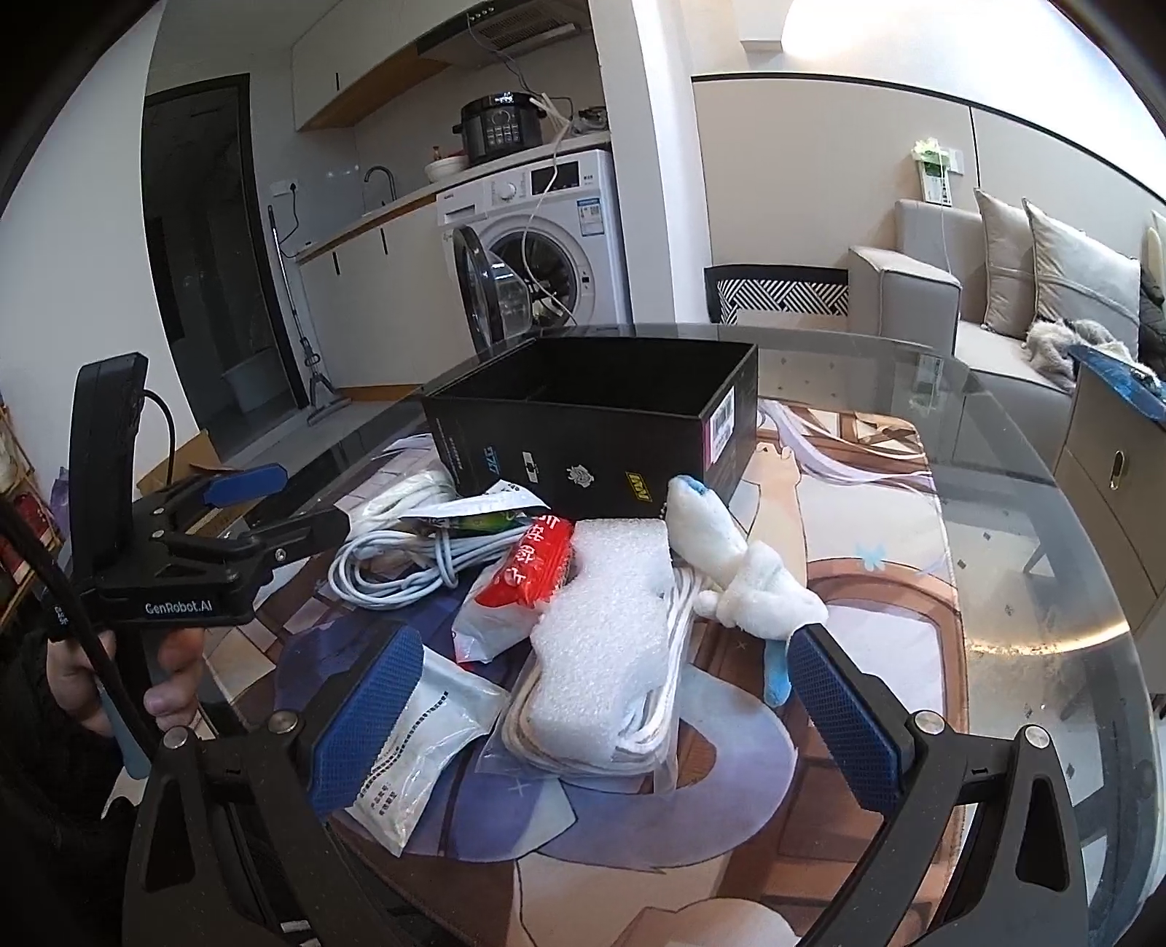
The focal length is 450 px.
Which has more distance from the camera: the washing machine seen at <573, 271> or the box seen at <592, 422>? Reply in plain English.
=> The washing machine, it's more distant.
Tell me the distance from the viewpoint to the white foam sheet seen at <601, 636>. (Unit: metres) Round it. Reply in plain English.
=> 0.13 metres or so.
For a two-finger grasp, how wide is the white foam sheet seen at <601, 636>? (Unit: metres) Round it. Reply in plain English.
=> Close to 0.04 metres.
